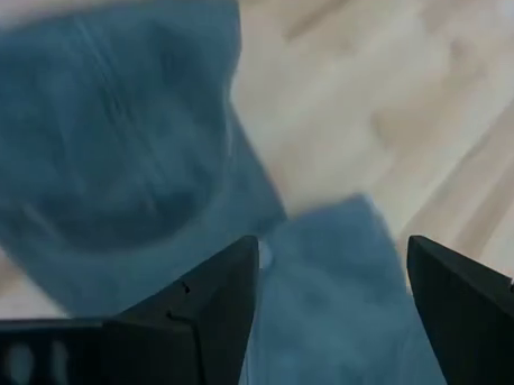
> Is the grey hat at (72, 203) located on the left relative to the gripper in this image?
yes
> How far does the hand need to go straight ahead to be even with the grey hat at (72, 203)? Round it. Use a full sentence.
In the pointing direction, the distance still to close between the jaws and the grey hat at (72, 203) is 0.07 metres.
